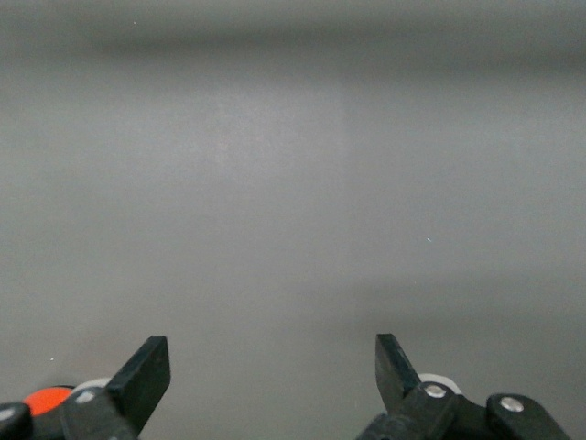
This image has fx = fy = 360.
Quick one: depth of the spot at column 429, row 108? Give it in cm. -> 58.6 centimetres
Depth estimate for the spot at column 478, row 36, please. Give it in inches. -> 22.5 inches
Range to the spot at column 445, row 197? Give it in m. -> 0.598 metres
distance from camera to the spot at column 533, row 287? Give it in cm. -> 60.3 centimetres
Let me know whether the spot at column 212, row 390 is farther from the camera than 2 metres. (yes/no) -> no
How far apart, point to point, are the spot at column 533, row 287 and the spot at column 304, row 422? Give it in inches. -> 18.5 inches
